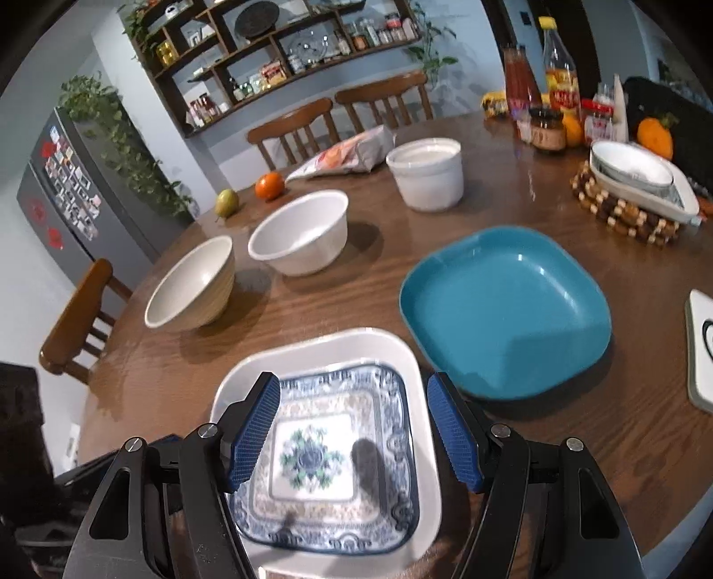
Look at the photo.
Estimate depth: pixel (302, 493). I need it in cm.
Relative to the camera, pixel (302, 493) sits at a depth of 13 centimeters.
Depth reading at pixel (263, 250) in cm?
The distance between the lens and pixel (263, 250) is 27 centimeters.
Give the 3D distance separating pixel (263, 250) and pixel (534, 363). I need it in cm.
Straight-line distance, pixel (263, 250) to pixel (534, 363): 26 centimeters.
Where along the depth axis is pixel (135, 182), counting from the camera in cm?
By my estimate, pixel (135, 182) is 92 centimeters from the camera.
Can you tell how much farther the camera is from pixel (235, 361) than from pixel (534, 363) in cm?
With pixel (534, 363) set to zero depth, pixel (235, 361) sits at 9 centimeters.
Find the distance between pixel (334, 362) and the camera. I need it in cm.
Looking through the camera, pixel (334, 362) is about 17 centimeters away.
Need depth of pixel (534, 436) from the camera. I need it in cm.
In camera coordinates, pixel (534, 436) has a depth of 11 centimeters.
